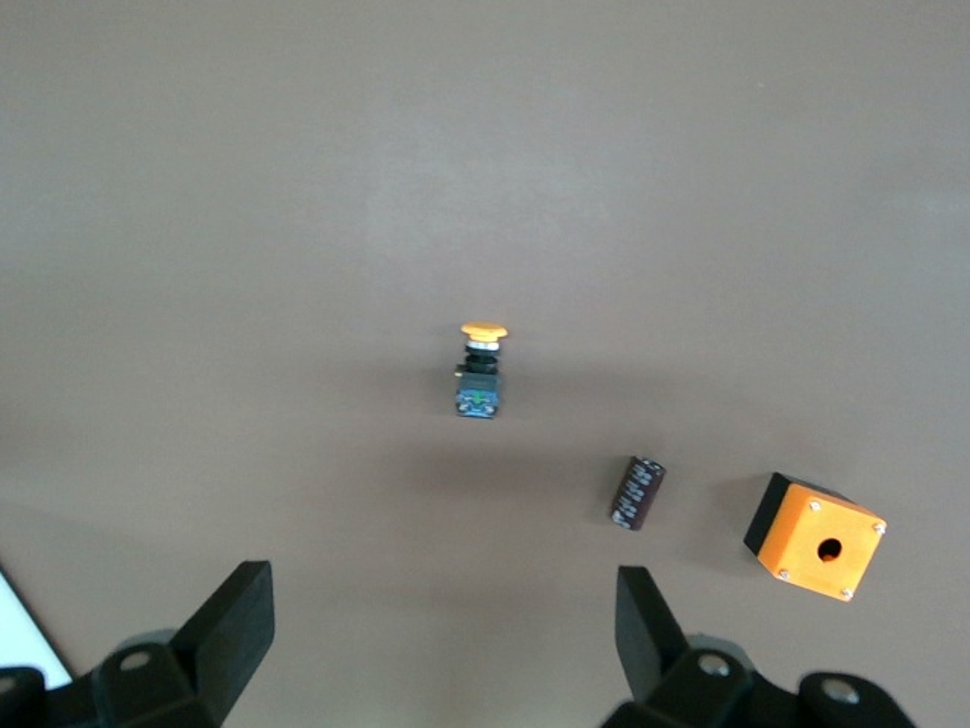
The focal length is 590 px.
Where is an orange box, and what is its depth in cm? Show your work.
Pixel: (816, 539)
Endpoints: (790, 582), (834, 492)
Apparent span = √((834 - 790)² + (582 - 492)²) = 100 px
True span ≈ 8.6 cm
Distance from the camera = focal length · true span / apparent span = 590 · 8.6 / 100 = 50.7 cm
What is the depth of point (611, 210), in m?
0.505
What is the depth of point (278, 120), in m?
0.495
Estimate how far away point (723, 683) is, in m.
0.099
